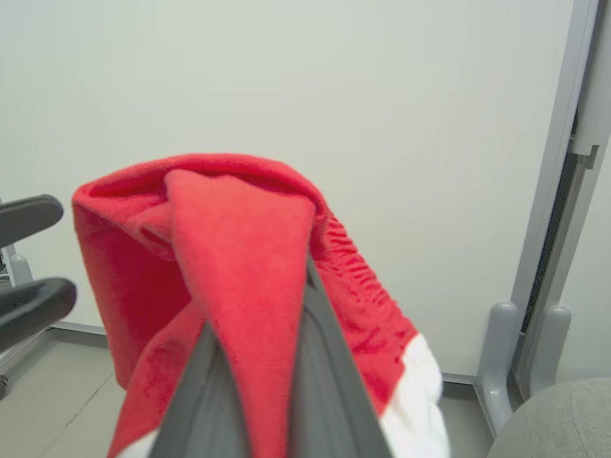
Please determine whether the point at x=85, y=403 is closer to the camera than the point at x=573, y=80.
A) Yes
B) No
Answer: B)
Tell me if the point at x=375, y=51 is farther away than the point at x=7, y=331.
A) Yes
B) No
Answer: A)
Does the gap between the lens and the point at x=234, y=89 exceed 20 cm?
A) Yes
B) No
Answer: A)
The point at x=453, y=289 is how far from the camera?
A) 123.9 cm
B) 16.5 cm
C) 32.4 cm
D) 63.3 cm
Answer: D)
